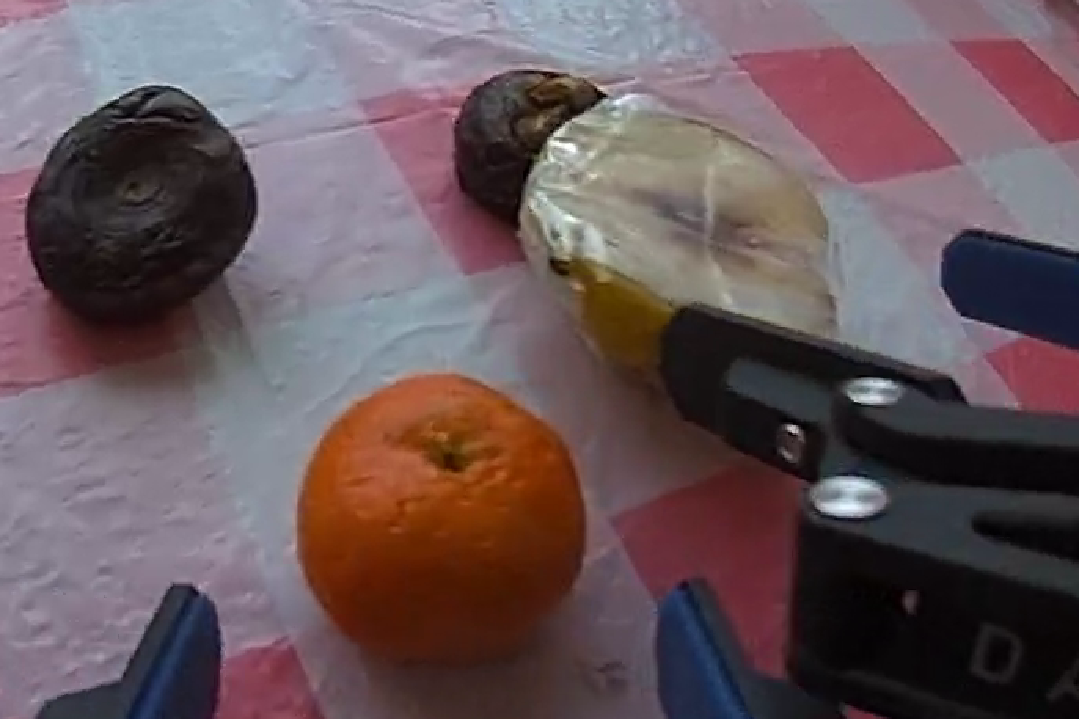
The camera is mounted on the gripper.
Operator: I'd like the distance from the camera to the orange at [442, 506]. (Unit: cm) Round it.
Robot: 12cm or so.
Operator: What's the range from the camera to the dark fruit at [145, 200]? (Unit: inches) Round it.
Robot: Roughly 6in from the viewpoint.
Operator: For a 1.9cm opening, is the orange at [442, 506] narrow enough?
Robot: Nope
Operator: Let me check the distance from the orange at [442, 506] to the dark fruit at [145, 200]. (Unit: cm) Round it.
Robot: About 8cm, straight-line.
